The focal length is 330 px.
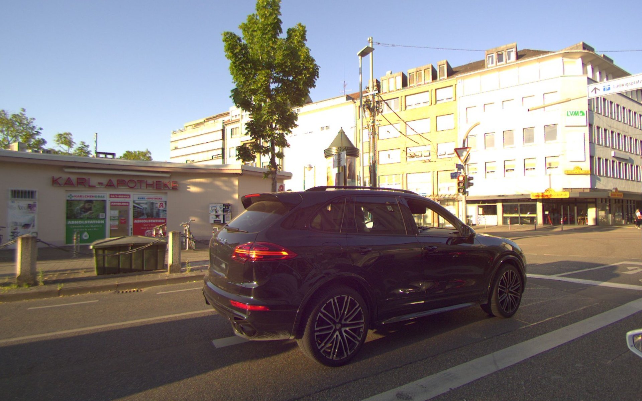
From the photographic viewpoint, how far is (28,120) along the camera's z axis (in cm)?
2735

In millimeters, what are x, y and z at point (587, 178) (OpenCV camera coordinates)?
(25996, -2338, 32431)

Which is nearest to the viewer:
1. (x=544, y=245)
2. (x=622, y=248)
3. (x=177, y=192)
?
(x=622, y=248)

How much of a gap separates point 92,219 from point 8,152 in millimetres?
4042

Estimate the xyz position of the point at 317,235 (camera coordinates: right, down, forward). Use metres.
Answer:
(-0.06, 0.31, 3.30)

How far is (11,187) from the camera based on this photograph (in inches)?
553

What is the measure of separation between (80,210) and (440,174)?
34.4 metres

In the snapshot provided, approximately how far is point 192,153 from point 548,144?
58.1 metres

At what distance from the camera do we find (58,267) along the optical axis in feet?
28.9

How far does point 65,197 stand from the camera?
15.3m

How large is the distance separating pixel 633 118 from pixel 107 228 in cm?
5481

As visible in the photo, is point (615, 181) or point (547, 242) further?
point (615, 181)

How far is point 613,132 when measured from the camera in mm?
36240

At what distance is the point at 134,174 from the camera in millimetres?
16732

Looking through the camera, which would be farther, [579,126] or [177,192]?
[579,126]

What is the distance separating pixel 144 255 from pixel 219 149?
5470 centimetres

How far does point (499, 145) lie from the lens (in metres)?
35.1

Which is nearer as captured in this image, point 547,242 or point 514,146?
point 547,242

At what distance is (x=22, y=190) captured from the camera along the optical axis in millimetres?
14309

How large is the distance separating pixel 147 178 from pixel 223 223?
15830 millimetres

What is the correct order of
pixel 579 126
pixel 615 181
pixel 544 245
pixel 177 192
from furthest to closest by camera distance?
pixel 615 181
pixel 579 126
pixel 177 192
pixel 544 245

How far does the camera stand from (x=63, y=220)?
15220mm

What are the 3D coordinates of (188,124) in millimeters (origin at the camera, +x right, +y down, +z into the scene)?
(-27333, -15188, 66516)
